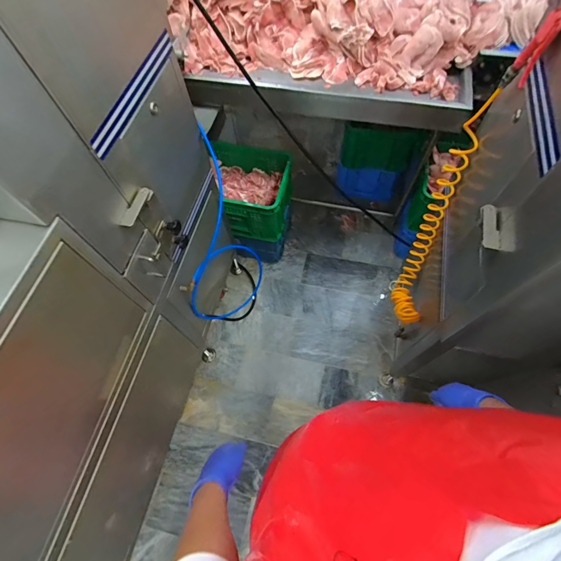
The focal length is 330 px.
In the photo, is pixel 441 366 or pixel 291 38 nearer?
pixel 441 366

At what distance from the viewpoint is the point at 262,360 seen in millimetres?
1602

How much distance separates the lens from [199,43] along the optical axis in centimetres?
138.8

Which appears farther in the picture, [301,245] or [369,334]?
[301,245]

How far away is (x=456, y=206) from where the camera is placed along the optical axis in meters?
1.01

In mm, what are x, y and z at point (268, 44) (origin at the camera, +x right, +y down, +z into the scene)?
(-51, -1022, 1409)

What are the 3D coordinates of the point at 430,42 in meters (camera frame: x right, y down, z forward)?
(0.625, -0.989, 1.355)

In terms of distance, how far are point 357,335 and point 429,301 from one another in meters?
0.57

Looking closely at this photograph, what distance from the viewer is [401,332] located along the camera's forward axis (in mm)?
1241

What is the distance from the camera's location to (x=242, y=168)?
1739 millimetres

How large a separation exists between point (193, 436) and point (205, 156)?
3.879ft

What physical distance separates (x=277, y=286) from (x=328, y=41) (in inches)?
45.23

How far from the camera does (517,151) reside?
810mm

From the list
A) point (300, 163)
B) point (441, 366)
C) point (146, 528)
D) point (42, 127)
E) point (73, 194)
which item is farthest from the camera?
point (300, 163)

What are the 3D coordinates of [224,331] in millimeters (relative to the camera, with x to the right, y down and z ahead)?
(-290, 264, 1677)

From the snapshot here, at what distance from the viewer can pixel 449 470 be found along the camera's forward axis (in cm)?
26.2

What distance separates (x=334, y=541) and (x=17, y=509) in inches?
39.20

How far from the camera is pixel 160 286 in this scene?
96.0 cm

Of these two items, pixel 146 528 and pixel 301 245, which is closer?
pixel 146 528

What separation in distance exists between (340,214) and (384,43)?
0.88 m

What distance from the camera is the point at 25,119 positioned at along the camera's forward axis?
50.7cm

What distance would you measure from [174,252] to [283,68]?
94.6 centimetres

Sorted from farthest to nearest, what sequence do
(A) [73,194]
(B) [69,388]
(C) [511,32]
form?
(C) [511,32] > (B) [69,388] > (A) [73,194]
